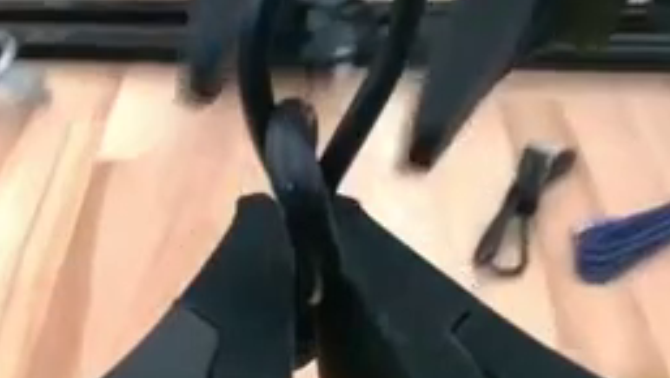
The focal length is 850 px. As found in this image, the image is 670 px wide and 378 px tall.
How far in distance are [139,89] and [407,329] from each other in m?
0.576

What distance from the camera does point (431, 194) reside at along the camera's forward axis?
550mm

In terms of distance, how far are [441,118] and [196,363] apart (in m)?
0.086

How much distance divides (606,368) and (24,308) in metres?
0.309

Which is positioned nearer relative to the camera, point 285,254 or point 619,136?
point 285,254

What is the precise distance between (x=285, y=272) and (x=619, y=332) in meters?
0.427

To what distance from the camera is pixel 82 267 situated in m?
0.487

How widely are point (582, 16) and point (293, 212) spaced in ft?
0.339

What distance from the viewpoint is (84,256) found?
49.5 centimetres

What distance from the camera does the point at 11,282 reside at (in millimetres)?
476

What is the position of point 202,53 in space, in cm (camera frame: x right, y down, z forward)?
(-2.1, -2.1, 12.9)

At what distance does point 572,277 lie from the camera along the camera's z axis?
50.4 cm

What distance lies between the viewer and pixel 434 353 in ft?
0.229

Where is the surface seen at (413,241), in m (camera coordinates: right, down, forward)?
(0.044, 0.030, 0.520)

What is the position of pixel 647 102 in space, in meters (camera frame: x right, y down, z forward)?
(0.222, -0.064, 0.636)

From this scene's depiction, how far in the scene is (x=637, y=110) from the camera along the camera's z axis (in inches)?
24.80

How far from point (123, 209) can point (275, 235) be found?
0.449 m

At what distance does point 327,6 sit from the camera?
0.652 m

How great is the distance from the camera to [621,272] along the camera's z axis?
51.0 centimetres
